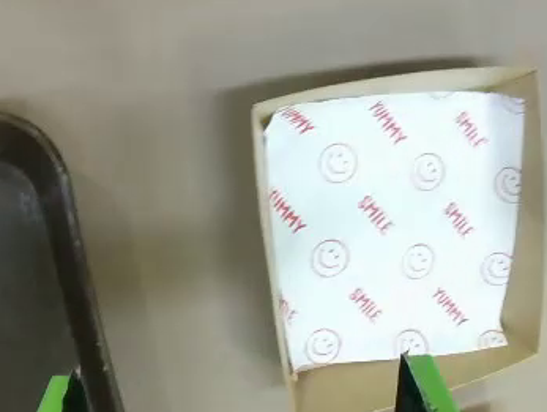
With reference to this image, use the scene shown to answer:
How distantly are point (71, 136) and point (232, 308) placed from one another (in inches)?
4.18

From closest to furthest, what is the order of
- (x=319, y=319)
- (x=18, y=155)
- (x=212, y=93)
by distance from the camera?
(x=18, y=155), (x=212, y=93), (x=319, y=319)

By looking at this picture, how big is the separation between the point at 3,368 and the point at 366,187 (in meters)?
0.189

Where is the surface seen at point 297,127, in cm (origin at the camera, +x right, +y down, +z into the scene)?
(1.0, -3.4, 24.9)

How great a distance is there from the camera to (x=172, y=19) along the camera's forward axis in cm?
23.0

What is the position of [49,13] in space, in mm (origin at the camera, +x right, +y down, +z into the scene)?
(-93, -81, 218)

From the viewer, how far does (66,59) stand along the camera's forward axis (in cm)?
22.4

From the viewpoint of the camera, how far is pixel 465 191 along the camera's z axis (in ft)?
0.893

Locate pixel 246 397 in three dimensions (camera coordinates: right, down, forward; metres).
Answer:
(-0.013, 0.095, 0.273)

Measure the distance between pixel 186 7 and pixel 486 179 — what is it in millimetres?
163

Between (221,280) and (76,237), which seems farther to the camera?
(221,280)

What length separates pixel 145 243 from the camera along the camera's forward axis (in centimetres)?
24.7

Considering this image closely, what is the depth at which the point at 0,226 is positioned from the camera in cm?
22.6

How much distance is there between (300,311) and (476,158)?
113mm

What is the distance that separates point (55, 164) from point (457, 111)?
182mm

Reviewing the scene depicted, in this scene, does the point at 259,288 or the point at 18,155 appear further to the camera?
the point at 259,288

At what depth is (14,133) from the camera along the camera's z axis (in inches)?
7.95

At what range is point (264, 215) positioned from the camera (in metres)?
0.245

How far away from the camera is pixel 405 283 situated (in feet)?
0.911

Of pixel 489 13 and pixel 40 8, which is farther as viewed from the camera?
pixel 489 13

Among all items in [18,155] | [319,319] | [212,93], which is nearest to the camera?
[18,155]

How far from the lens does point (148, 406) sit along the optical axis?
0.263 metres

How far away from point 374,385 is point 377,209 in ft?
0.286
